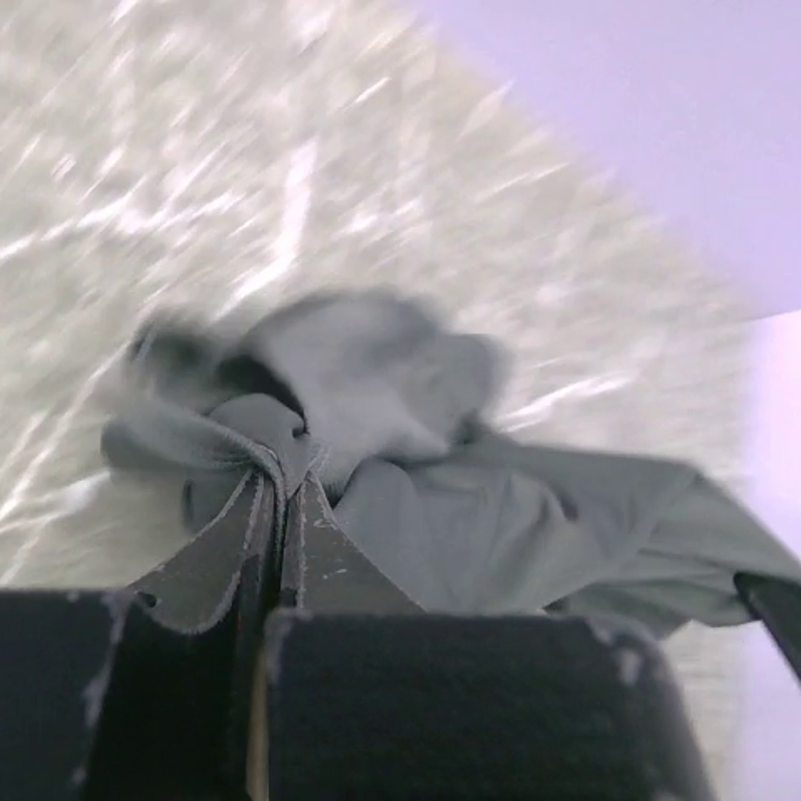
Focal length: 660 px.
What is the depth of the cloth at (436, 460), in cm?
35.1
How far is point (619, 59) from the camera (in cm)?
52.9
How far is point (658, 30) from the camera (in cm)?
49.9
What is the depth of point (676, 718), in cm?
3.1
